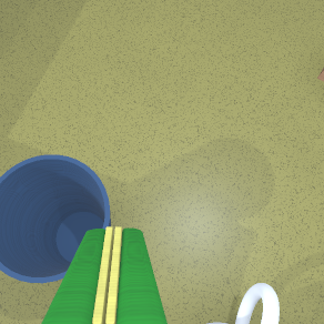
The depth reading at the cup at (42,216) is 0.237 meters.
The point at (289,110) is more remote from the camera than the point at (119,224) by 0.054 meters.
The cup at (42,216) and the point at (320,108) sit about 0.300 meters from each other.
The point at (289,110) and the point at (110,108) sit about 0.191 meters from each other.
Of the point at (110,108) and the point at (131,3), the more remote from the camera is the point at (131,3).
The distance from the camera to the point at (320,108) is 0.335 meters.
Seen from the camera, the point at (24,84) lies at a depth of 0.331 meters.
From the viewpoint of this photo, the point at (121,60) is 0.348 meters away.
